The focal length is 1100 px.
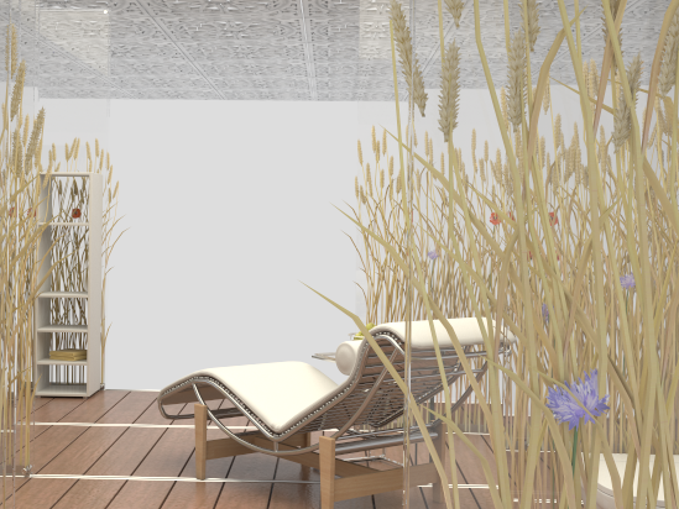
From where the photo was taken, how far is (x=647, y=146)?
117cm

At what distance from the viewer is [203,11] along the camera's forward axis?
333 inches

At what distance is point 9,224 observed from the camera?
248cm

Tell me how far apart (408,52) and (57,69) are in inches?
259

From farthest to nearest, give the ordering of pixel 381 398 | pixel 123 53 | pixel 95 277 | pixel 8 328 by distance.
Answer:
pixel 123 53 > pixel 95 277 > pixel 381 398 > pixel 8 328

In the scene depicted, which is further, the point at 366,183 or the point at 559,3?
the point at 366,183

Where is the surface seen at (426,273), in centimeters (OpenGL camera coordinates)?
(9, -2, -117)

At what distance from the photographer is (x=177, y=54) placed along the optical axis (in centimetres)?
1070

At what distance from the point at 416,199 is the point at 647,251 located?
25 centimetres

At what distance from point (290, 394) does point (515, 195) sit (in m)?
3.82

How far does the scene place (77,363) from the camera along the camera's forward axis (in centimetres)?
708

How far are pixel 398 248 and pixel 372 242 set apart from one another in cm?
15

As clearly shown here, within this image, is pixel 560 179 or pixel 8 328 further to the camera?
pixel 8 328

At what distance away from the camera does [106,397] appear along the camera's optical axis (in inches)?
283

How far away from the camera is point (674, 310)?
1174 millimetres

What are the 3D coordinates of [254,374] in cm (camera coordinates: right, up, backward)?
(-39, -55, -501)

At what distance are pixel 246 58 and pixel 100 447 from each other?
608cm

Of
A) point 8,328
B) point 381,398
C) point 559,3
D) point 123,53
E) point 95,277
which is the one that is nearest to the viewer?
point 559,3

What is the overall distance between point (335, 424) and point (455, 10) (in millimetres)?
3674

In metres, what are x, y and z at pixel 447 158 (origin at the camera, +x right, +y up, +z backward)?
(0.11, 0.10, -1.17)

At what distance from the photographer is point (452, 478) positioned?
118 cm

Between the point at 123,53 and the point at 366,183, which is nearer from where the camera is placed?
the point at 366,183

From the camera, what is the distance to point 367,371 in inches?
167
